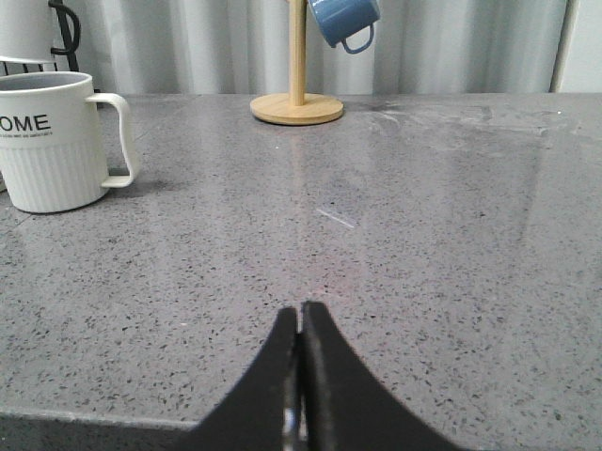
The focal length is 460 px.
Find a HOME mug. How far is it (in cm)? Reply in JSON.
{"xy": [52, 140], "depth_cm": 33.0}
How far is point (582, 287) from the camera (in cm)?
25.9
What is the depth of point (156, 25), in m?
0.748
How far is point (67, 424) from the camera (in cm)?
18.6
